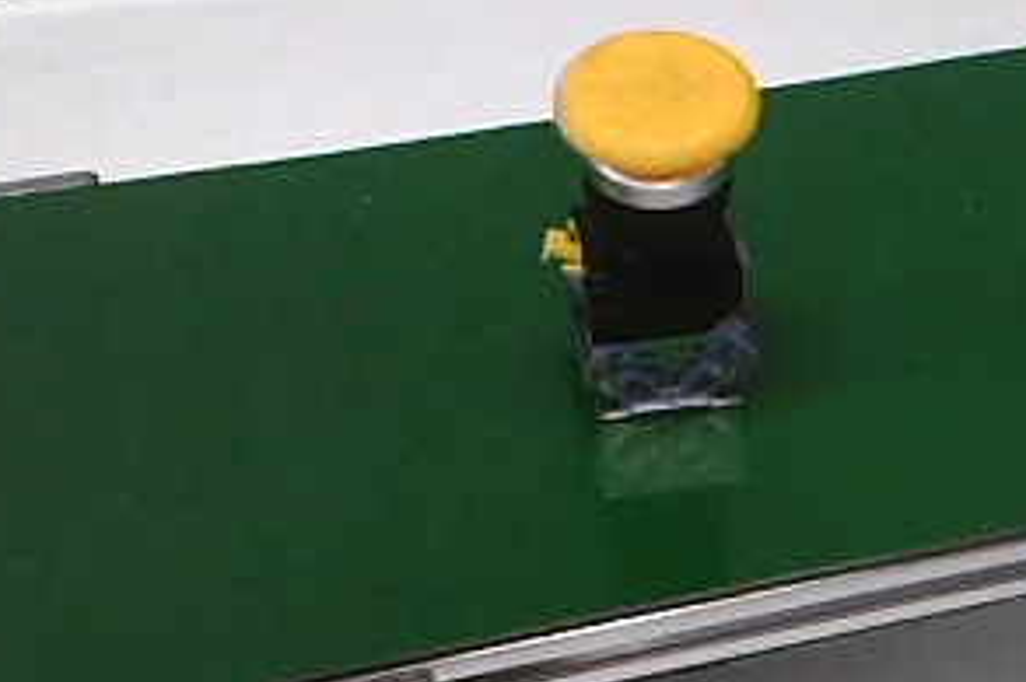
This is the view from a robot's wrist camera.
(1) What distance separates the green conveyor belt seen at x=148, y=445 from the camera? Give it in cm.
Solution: 35.9
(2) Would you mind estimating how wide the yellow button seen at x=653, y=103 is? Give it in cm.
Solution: 3.7
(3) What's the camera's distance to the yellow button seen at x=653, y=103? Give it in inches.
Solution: 12.7
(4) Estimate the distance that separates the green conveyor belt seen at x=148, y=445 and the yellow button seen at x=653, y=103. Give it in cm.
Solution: 12.9
